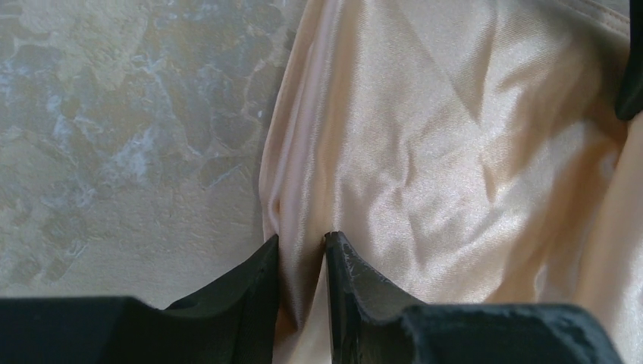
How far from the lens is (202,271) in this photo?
15.0 centimetres

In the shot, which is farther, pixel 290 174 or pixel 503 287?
pixel 503 287

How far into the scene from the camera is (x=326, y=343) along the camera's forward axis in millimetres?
155

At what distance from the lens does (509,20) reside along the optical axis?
15.1cm

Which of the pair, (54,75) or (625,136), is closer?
(54,75)

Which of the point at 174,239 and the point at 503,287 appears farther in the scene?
the point at 503,287

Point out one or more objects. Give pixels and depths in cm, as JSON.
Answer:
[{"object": "napkin", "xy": [425, 152], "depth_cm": 15.4}]

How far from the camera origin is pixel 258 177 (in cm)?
14.8

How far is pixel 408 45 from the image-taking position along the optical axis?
149 millimetres

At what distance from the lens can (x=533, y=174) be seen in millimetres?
163

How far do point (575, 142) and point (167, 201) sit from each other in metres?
0.199

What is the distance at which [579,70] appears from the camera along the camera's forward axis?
0.518ft

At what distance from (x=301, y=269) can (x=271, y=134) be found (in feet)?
0.200

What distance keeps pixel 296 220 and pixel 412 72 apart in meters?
0.086

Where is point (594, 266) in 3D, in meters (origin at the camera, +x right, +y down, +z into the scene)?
(0.121, 0.036, 0.145)

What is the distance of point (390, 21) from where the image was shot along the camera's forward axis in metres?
0.146

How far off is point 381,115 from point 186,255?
0.362ft

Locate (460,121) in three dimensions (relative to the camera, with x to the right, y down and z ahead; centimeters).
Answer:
(6.4, -3.0, 15.5)
